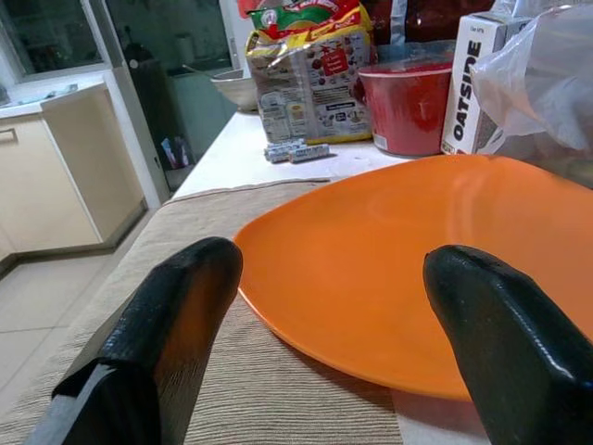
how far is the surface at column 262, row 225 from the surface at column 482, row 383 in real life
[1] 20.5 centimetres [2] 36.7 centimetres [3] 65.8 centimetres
[1] 20.5 centimetres
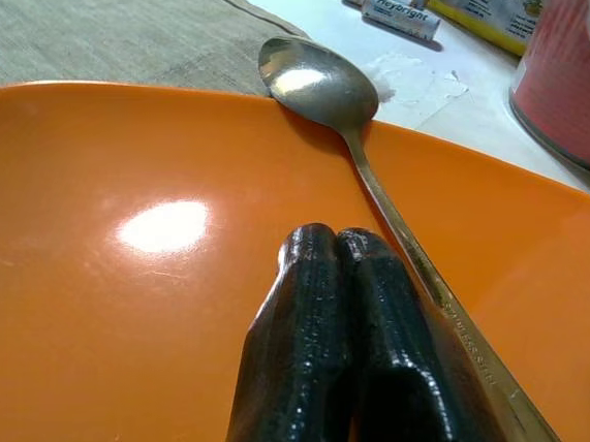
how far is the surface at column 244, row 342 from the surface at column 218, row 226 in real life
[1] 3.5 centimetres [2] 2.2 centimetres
[1] 3.5 centimetres
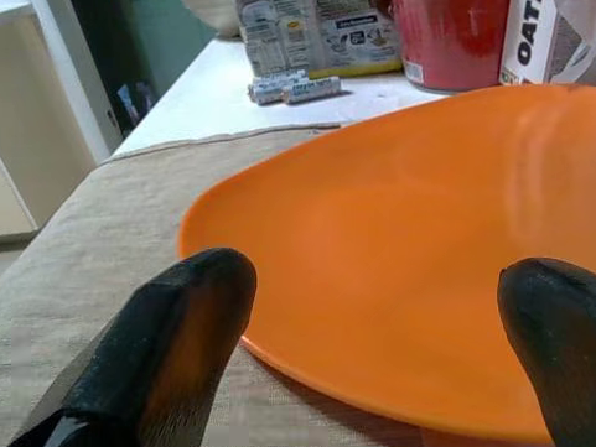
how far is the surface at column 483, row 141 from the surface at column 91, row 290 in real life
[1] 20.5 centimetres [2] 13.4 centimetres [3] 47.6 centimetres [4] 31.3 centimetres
[1] 20.5 centimetres
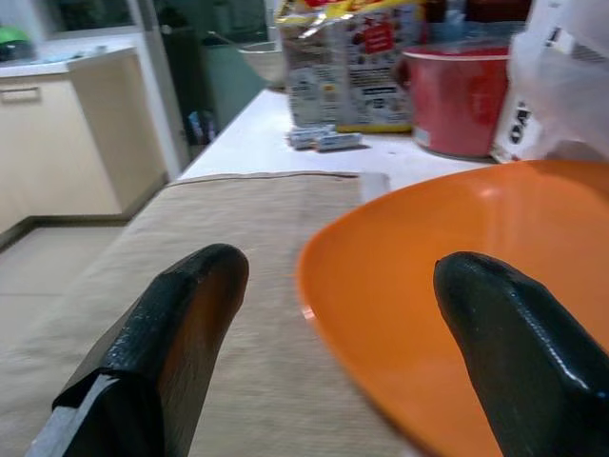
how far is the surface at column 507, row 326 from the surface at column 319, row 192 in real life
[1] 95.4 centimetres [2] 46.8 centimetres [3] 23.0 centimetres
[3] 23.0 centimetres
